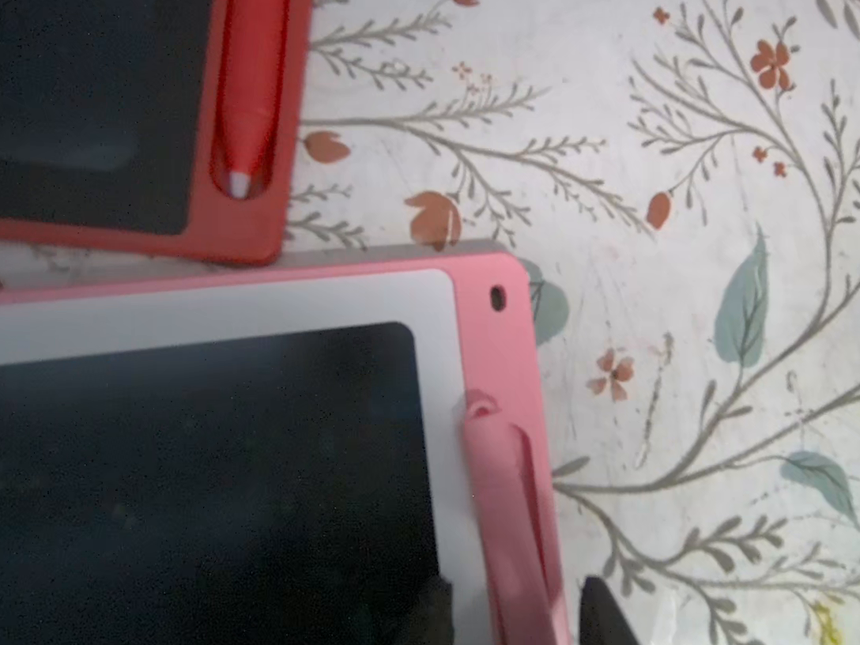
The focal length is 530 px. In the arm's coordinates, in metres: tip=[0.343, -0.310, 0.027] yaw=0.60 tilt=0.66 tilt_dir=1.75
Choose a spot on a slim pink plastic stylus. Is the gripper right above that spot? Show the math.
Slim pink plastic stylus: pixel (508, 488)
Going straight down, the gripper lands at: (502, 593)
Error right in the picture ≈ 0.002 m
Error up in the picture ≈ 0.018 m
Picture right, in the arm's axes = (cos(yaw), sin(yaw)) = (cos(0.60), sin(0.60)) = (0.825, 0.565)
Picture up, in the arm's axes = (-sin(yaw), cos(yaw)) = (-0.565, 0.825)
Move = error right × picture right + error up × picture up = 0.002 × (0.825, 0.565) + 0.018 × (-0.565, 0.825) = (-0.009, 0.016) m
Goal = tip + move = (0.343, -0.310) + (-0.009, 0.016) = (0.334, -0.294) m
Distance to move = √((-0.009)² + 0.016²) = 0.018 m
Lined up (within 0.02 m)? 0.018 < 0.02, so yes
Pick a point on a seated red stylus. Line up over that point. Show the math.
Seated red stylus: pixel (251, 9)
Going straight down, the gripper lands at: (502, 593)
Error right in the picture ≈ -0.048 m
Error up in the picture ≈ 0.100 m
Picture right, in the arm's axes = (cos(yaw), sin(yaw)) = (cos(0.60), sin(0.60)) = (0.825, 0.565)
Picture up, in the arm's axes = (-sin(yaw), cos(yaw)) = (-0.565, 0.825)
Move = error right × picture right + error up × picture up = -0.048 × (0.825, 0.565) + 0.100 × (-0.565, 0.825) = (-0.096, 0.055) m
Goal = tip + move = (0.343, -0.310) + (-0.096, 0.055) = (0.247, -0.255) m
Distance to move = √((-0.096)² + 0.055²) = 0.111 m
Lined up already (within 0.02 m)? 0.111 ≥ 0.02, so no
